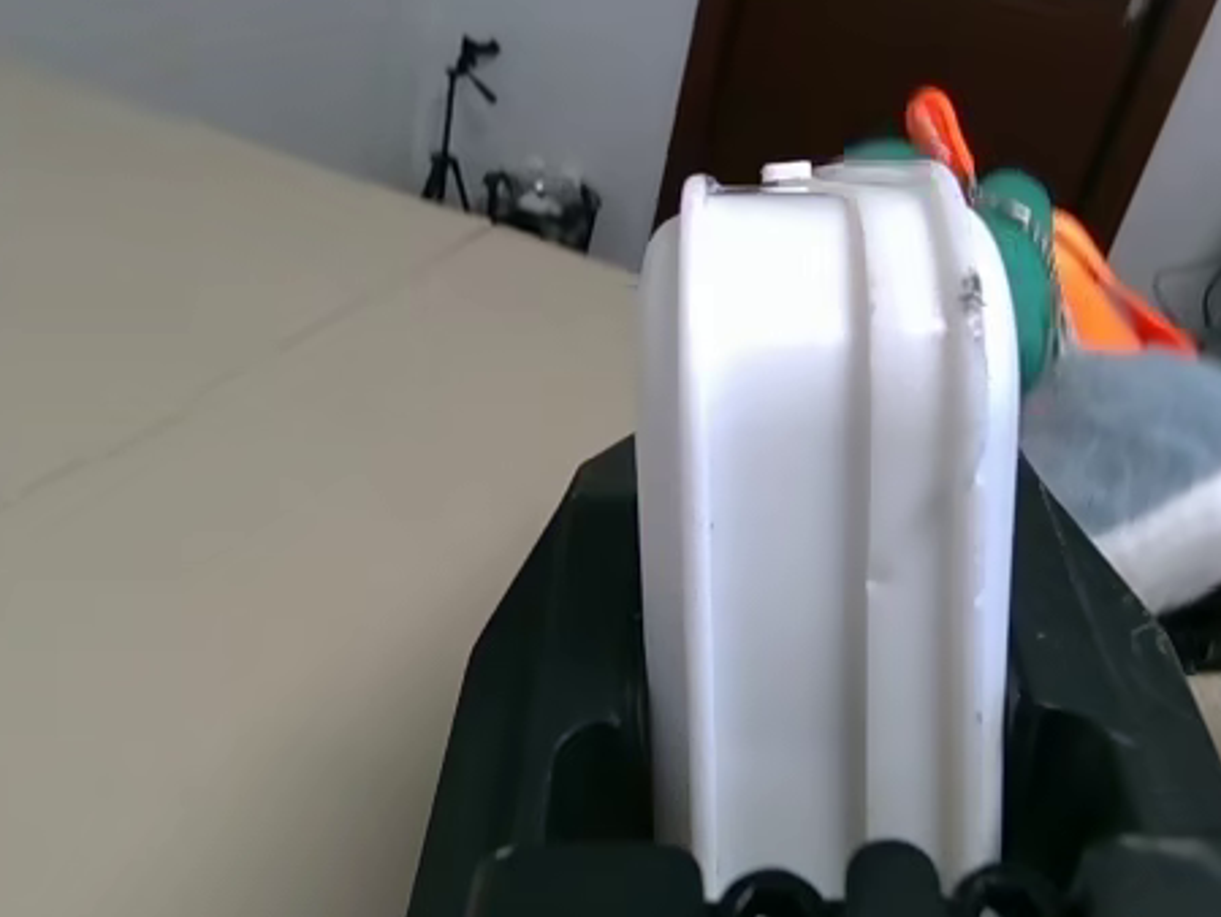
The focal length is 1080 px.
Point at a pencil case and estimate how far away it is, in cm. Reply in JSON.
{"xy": [839, 443], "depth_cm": 7.7}
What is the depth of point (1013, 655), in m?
0.082
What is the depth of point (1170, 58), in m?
2.011
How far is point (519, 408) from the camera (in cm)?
61.7
